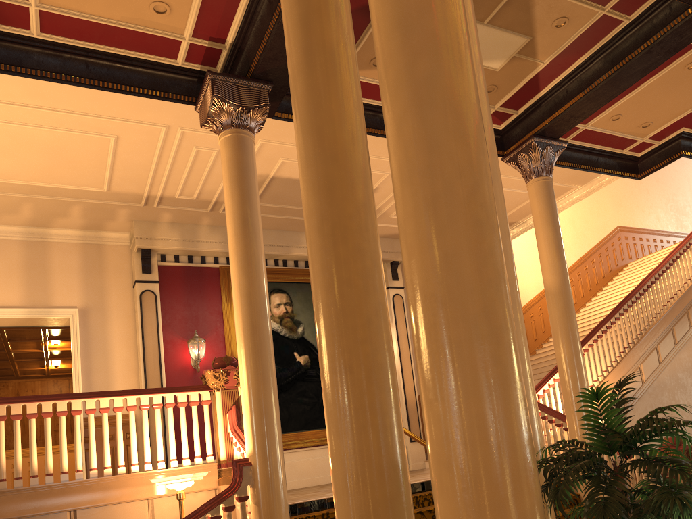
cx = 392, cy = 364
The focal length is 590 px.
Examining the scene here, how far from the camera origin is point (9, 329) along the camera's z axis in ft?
31.6

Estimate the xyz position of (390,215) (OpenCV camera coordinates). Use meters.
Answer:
(-0.06, -2.79, 11.02)

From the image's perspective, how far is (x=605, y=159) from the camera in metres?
9.48

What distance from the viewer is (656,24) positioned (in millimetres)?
6284

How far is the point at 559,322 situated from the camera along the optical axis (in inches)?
309

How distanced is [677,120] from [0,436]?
31.3 feet

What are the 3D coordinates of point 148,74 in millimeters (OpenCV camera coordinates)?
(-2558, -2986, 6059)

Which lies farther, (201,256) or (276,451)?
(201,256)

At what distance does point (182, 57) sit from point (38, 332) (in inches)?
246

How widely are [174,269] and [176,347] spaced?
1400 millimetres

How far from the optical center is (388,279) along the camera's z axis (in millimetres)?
12356

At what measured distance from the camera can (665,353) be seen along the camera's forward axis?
10832 mm

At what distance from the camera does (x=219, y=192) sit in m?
9.16

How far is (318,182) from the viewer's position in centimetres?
270

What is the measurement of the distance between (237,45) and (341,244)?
4418 mm

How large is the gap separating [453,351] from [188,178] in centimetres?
803

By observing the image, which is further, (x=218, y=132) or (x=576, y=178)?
(x=576, y=178)

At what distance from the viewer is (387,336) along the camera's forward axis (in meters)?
2.67

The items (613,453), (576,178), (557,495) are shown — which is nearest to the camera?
(557,495)

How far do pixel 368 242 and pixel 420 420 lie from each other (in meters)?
9.56

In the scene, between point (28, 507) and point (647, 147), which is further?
point (647, 147)

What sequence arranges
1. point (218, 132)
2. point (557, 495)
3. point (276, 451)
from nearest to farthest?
point (557, 495) < point (276, 451) < point (218, 132)

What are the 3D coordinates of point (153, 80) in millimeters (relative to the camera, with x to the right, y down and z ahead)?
(-2522, -2946, 6093)
